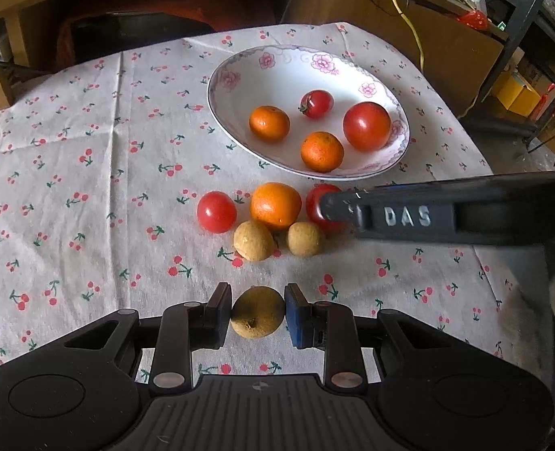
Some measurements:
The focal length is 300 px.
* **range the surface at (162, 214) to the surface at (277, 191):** 8.3 cm.
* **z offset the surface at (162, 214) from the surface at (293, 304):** 8.1 cm.
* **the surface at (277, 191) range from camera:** 19.7 cm.
